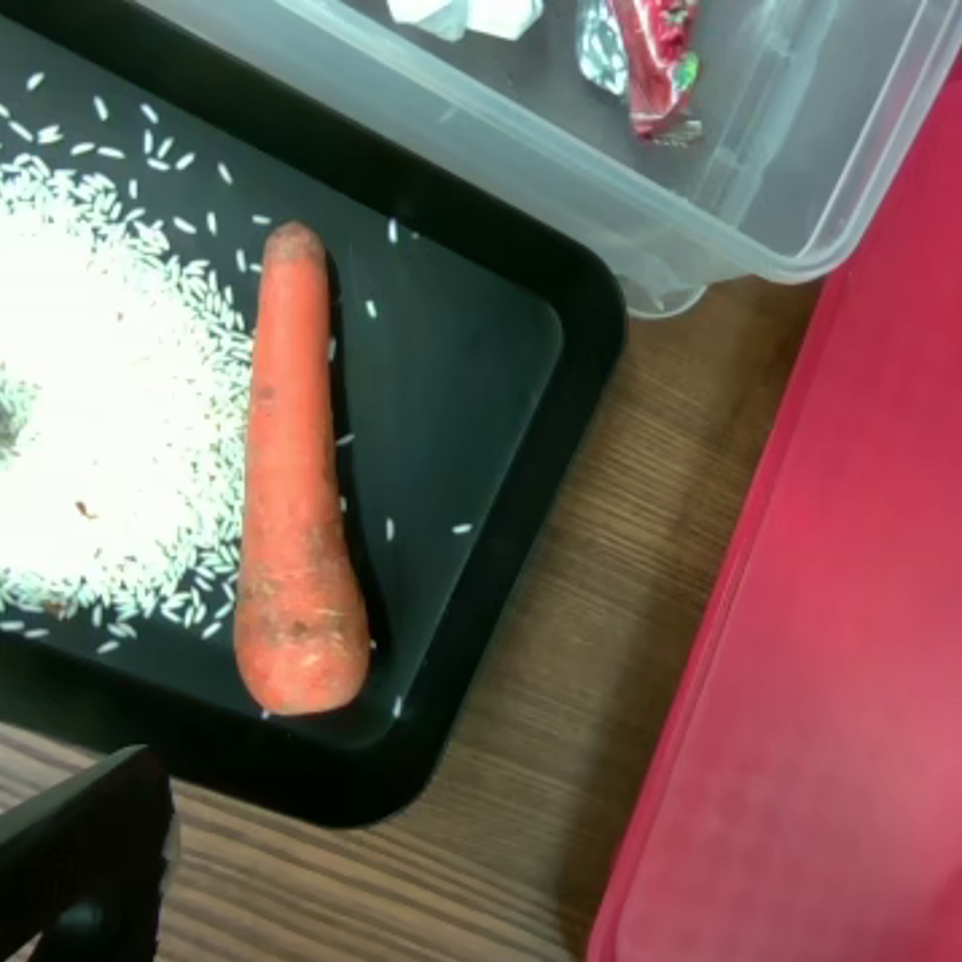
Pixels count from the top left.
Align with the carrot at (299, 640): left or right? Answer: Left
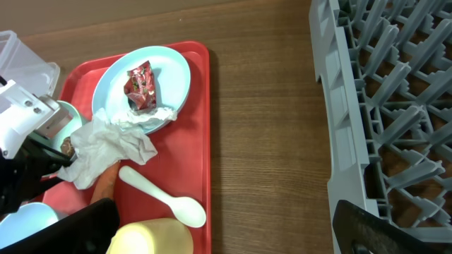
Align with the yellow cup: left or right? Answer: Left
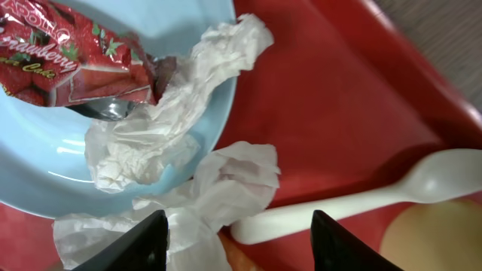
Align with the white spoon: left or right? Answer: Right
